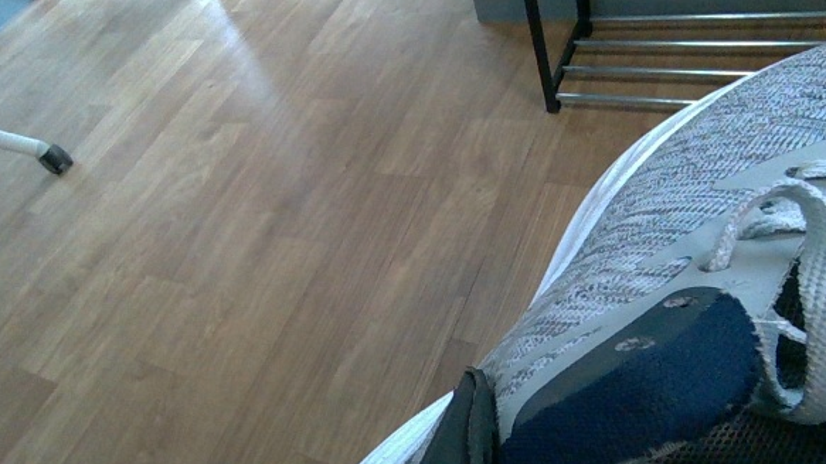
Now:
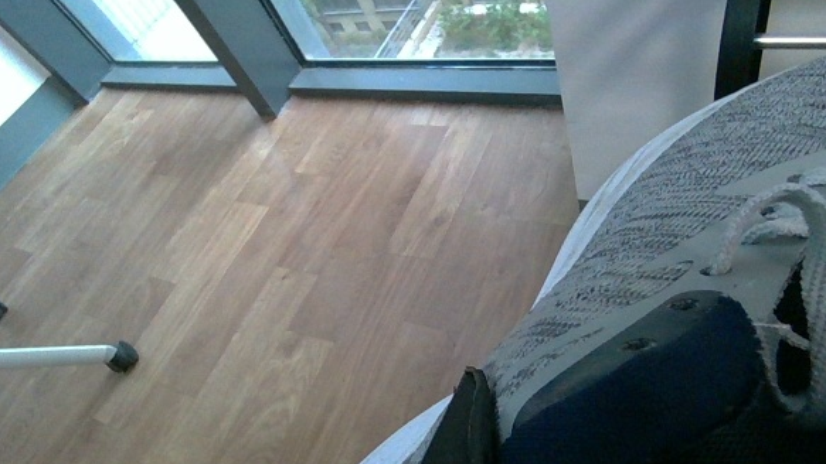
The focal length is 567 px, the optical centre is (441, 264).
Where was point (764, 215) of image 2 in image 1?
on the gripper
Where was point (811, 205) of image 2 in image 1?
on the gripper
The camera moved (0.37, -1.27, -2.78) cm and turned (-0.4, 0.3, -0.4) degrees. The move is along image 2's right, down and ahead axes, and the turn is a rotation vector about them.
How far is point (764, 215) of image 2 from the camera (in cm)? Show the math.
In image 1: it moves with the camera, so can't triangulate
Depth by eye ~ 9.4 cm
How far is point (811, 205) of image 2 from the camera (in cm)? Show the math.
In image 1: it moves with the camera, so can't triangulate
Depth by eye ~ 7.6 cm
